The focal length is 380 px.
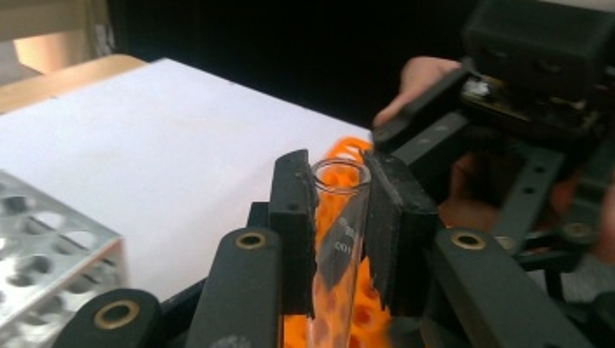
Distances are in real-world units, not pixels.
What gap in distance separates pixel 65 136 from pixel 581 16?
1.423 ft

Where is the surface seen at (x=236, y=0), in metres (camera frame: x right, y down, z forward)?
(-0.231, -0.561, 1.219)

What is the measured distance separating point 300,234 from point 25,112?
0.464 m

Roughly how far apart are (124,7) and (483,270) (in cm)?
152.3

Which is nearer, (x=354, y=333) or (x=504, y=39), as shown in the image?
(x=504, y=39)

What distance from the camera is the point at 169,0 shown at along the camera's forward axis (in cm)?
131.4

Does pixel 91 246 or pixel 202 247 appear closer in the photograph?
pixel 91 246

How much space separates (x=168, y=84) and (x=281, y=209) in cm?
50.2

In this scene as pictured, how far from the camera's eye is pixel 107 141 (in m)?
0.395

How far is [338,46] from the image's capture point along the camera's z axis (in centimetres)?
111.3

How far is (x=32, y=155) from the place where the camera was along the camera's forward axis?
354mm

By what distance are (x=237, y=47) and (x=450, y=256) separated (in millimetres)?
1329

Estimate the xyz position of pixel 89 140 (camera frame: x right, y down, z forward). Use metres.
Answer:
(-0.230, -0.036, 0.391)

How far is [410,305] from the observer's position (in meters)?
0.085

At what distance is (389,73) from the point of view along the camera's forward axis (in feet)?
3.528

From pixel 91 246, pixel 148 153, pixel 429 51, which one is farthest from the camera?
pixel 429 51

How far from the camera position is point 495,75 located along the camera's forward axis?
0.151 meters

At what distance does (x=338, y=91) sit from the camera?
1169 millimetres

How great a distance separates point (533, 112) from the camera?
0.144 m

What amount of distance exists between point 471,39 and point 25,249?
0.224m

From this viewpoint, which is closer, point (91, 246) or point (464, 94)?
point (464, 94)

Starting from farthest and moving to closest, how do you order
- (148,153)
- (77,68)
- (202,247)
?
(77,68), (148,153), (202,247)

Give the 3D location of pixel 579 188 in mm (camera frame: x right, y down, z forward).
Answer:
(95, 5, 134)
